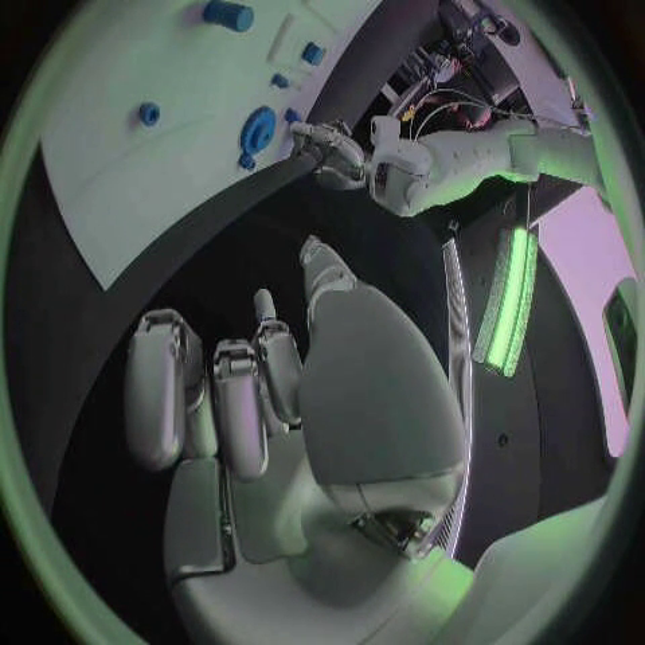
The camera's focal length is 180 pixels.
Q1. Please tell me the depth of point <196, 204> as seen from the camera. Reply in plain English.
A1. Point <196, 204> has a depth from the camera of 20.3 centimetres.

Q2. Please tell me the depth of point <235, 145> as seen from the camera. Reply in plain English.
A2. Point <235, 145> has a depth from the camera of 18.8 centimetres.

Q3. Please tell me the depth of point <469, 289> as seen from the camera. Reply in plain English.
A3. Point <469, 289> has a depth from the camera of 157.8 centimetres.

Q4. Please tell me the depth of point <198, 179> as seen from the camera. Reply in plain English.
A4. Point <198, 179> has a depth from the camera of 17.3 centimetres.

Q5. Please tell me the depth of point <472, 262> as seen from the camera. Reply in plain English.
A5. Point <472, 262> has a depth from the camera of 167.8 centimetres.

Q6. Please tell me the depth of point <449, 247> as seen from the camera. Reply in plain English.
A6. Point <449, 247> has a depth from the camera of 214.4 centimetres.

